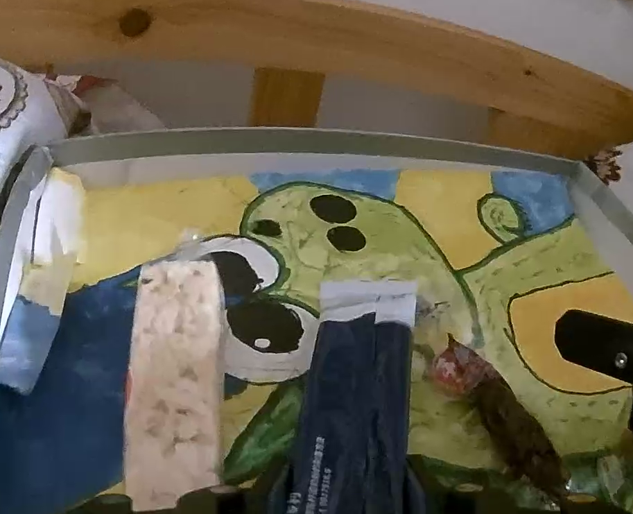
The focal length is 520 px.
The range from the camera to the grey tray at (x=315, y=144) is 0.286 meters.
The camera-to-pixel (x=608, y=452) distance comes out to 0.189 meters.
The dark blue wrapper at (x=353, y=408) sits 0.145 meters from the camera.
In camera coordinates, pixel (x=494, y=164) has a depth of 0.321 meters.
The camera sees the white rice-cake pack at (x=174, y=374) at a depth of 0.148 meters.
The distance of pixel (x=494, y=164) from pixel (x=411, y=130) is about 0.074 meters.
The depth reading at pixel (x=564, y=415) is 0.202 meters.
